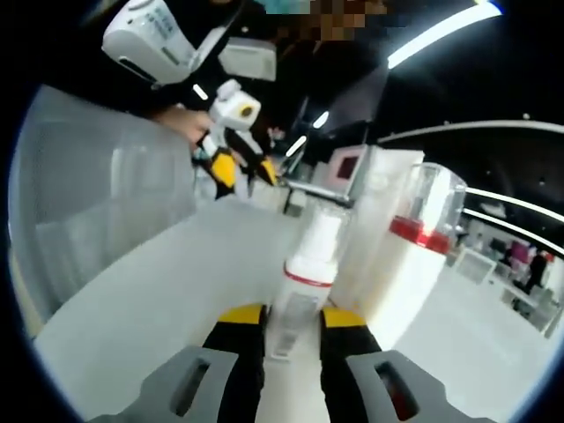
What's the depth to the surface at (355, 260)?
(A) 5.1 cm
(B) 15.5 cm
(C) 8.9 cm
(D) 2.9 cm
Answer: (B)
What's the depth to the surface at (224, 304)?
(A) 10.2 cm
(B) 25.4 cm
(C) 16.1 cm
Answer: (C)
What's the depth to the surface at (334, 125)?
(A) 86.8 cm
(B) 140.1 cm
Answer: (A)
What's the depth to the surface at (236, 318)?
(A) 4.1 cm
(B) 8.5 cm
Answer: (B)
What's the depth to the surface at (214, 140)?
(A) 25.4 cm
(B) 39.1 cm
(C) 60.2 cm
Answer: (A)
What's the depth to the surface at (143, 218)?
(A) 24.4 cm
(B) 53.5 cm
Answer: (A)
